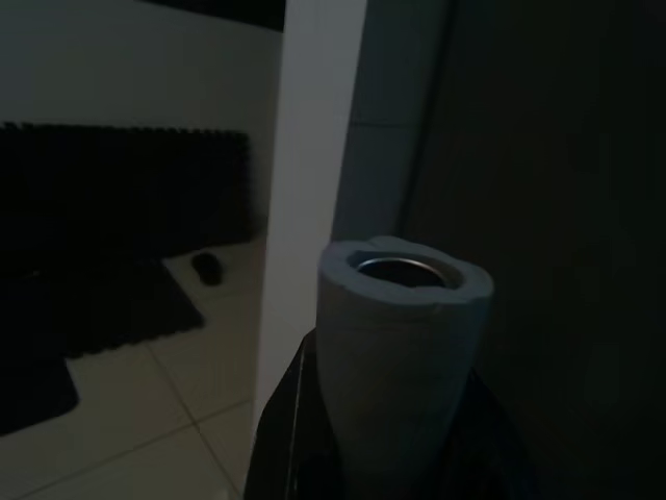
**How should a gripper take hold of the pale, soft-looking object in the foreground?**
Close gently around its sides, so that the soft-looking covering isn't crushed or torn.

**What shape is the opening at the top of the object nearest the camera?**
The opening is round, with a thin metallic rim.

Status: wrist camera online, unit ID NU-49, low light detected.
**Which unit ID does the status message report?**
The status message reports unit ID NU-49.

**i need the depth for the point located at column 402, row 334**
57 mm

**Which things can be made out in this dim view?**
Grey padded tube, black mats, tiled floor, white wall edge

